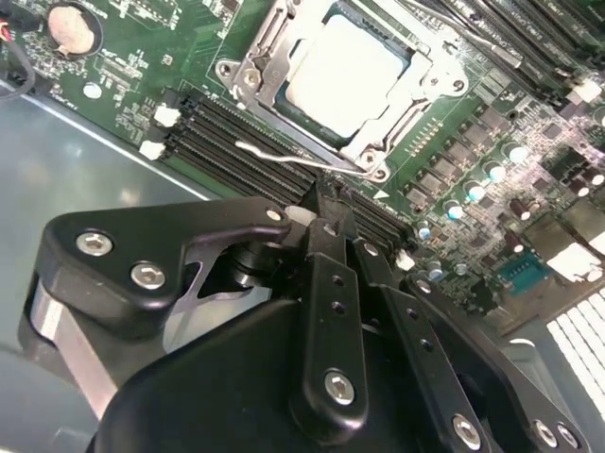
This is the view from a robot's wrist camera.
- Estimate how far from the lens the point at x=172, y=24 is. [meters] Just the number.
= 0.167
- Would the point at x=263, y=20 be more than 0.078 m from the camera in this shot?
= Yep
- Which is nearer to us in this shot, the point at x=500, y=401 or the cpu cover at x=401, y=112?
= point at x=500, y=401
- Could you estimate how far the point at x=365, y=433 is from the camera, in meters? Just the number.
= 0.063
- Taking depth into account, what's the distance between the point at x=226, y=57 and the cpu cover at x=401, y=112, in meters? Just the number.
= 0.086
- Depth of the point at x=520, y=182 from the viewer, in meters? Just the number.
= 0.198
